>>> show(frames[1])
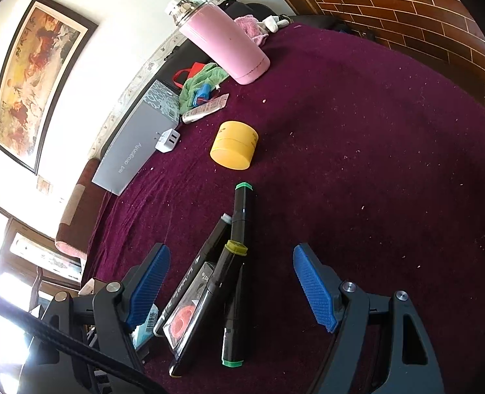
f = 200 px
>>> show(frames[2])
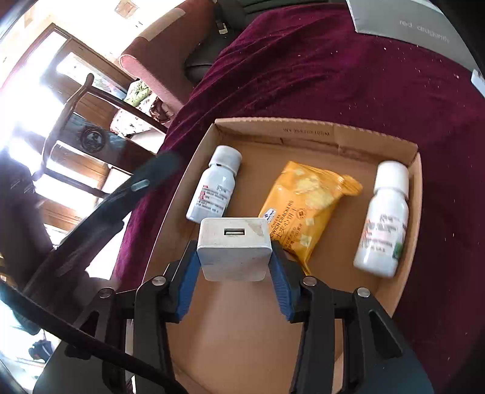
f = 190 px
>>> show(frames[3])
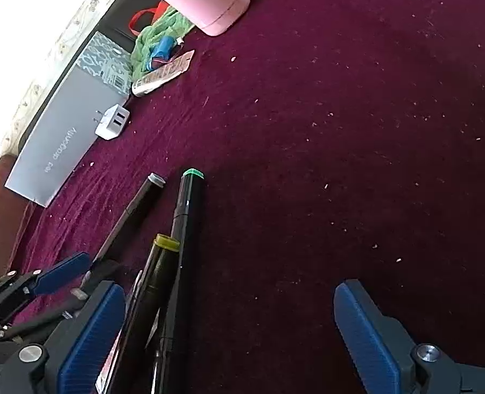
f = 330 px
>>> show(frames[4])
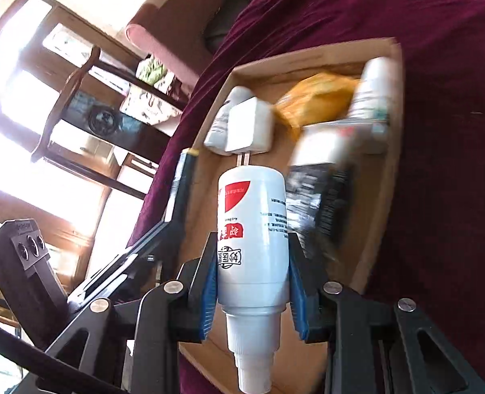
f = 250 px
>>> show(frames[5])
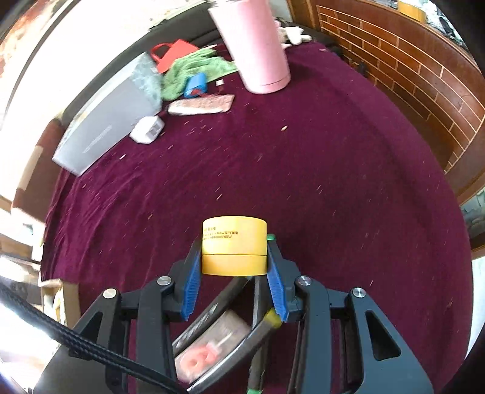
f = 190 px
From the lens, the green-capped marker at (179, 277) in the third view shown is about 6.7 inches away.
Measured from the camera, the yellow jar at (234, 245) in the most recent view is 3.9 inches away.
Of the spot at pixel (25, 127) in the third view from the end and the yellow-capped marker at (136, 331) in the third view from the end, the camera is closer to the yellow-capped marker at (136, 331) in the third view from the end.
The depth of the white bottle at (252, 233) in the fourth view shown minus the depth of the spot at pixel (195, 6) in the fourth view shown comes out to -37.8 inches.
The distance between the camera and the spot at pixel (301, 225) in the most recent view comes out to 6.1 inches.
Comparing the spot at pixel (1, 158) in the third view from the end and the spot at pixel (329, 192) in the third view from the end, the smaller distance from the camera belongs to the spot at pixel (329, 192) in the third view from the end.
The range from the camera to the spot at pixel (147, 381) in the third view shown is 6.4 inches.
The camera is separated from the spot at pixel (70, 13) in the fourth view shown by 71.1 inches.
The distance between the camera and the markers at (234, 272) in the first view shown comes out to 4.8 inches.
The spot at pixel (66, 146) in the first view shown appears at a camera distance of 54.5 inches.
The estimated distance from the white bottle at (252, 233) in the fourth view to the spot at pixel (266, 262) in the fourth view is 0.5 inches.
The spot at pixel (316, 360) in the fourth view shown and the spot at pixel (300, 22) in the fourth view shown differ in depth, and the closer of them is the spot at pixel (316, 360) in the fourth view shown.
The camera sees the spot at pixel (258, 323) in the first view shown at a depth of 4.5 inches.
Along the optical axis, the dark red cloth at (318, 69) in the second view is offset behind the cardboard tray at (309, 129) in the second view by 1.9 inches.
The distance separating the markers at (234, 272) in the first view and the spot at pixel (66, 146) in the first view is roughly 87.8 inches.
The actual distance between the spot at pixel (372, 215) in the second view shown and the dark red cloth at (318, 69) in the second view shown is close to 7.8 inches.
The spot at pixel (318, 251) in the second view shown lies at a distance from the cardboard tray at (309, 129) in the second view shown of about 3.8 inches.
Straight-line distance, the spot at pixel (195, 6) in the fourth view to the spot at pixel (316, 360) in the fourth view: 59.0 inches.
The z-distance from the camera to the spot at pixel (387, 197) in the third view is 4.8 inches.
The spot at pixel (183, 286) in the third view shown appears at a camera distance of 6.7 inches.
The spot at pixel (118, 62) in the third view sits 19.3 inches from the camera.
